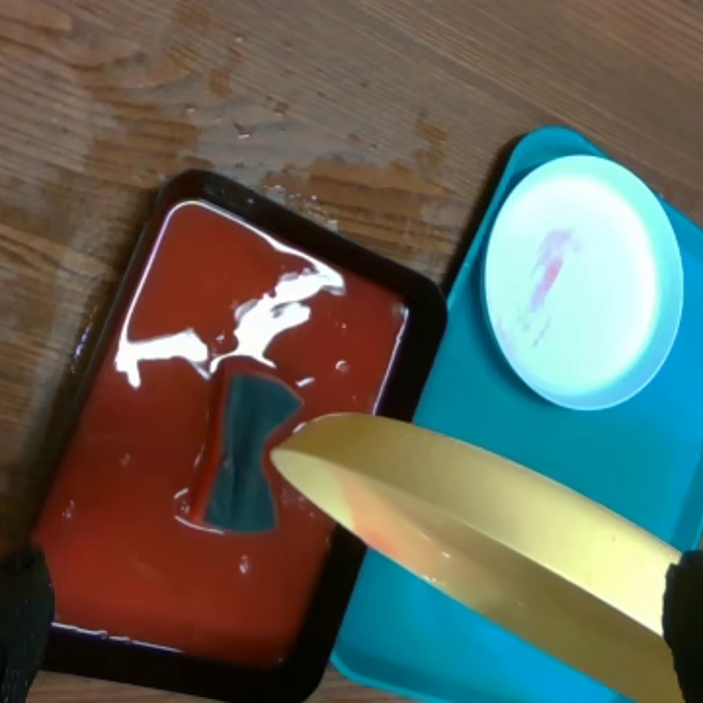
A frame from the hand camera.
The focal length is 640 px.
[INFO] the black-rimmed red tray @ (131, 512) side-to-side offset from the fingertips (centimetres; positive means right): -13.0
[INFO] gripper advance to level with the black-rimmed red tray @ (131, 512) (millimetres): 212
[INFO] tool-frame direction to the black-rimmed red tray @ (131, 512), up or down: down
